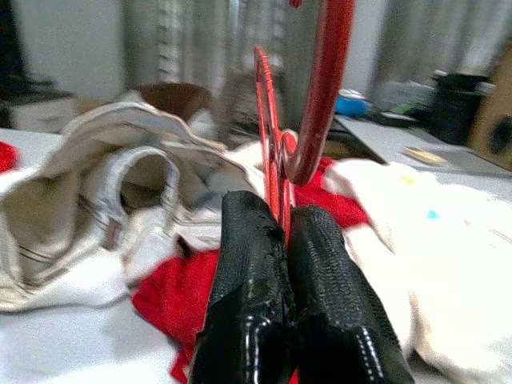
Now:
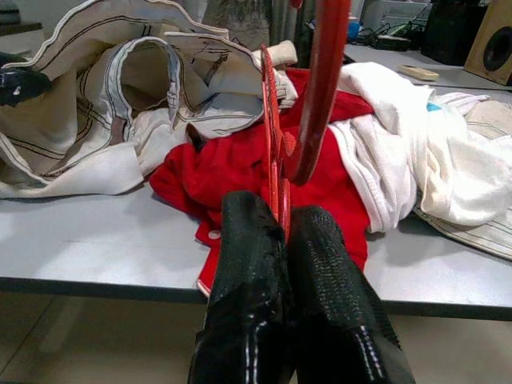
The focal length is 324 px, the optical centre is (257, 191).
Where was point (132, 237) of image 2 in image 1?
[103, 366]
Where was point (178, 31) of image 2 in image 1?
[179, 142]
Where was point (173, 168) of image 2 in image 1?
[156, 286]
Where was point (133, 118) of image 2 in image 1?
[127, 216]
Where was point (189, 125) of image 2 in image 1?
[179, 235]
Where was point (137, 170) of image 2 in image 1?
[121, 280]
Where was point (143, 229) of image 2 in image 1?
[117, 355]
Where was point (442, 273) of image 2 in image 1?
out of view
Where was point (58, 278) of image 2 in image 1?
out of view
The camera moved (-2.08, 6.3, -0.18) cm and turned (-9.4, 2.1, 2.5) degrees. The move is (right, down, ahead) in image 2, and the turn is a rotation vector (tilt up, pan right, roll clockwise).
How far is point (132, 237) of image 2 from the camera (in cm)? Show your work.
Match in image 1: (103, 366)
Lens distortion: small
Corrected for the turn = (103, 366) rotated by (9.4, -2.1, -2.5) degrees = (106, 311)
Parallax in y = 311 - 237 = 74 px
Pixels from centre = 311 - 191 = 120 px
Depth = (focal length * move down - pixels from centre * move ahead) / parallax = (324 * 6.3 - 120 * (-0.18)) / 74 = (2041.2 - (-21.6)) / 74 = 2062.8 / 74 = 27.9 cm
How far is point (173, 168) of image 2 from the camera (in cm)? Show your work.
Match in image 1: (156, 286)
Lens distortion: small
Corrected for the turn = (156, 286) rotated by (9.4, -2.1, -2.5) degrees = (150, 236)
Parallax in y = 236 - 168 = 68 px
Pixels from centre = 236 - 191 = 45 px
Depth = (focal length * move down - pixels from centre * move ahead) / parallax = (324 * 6.3 - 45 * (-0.18)) / 68 = (2041.2 - (-8.1)) / 68 = 2049.3 / 68 = 30.1 cm
